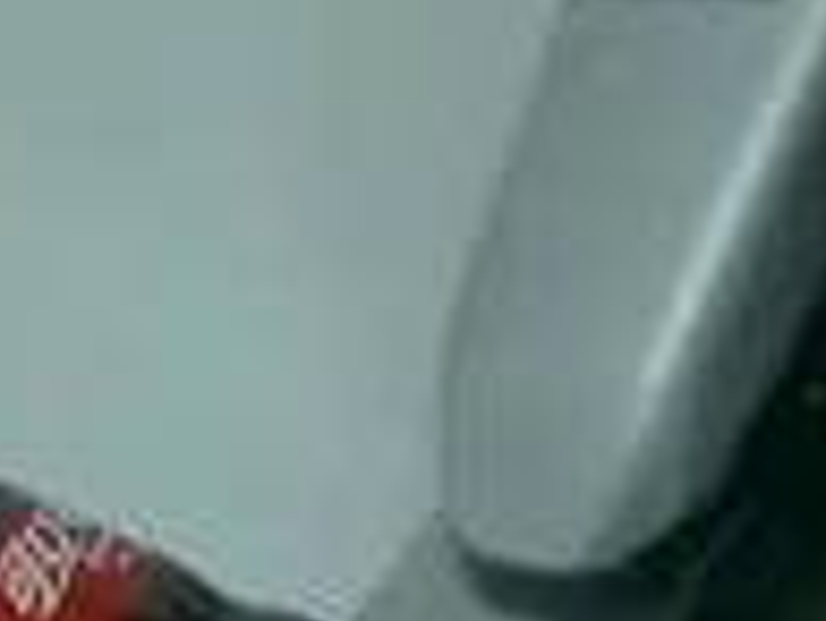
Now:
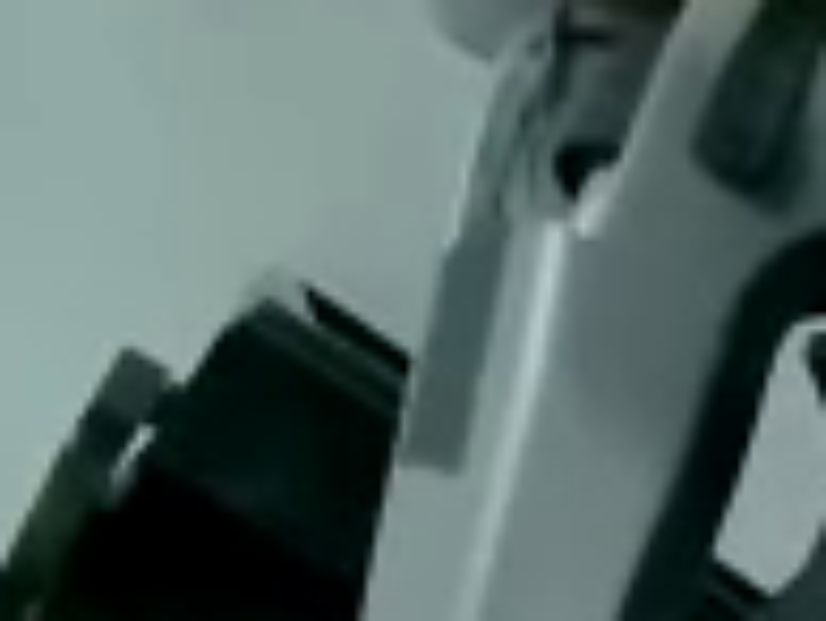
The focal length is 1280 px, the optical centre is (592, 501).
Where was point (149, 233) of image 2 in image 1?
[361, 186]
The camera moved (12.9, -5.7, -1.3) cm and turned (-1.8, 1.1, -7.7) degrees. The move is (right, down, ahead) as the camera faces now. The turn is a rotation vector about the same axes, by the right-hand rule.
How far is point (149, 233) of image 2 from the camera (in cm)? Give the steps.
Match in image 1: (361, 186)
Lens distortion: too large to triangulate
Depth ≈ 66.1 cm
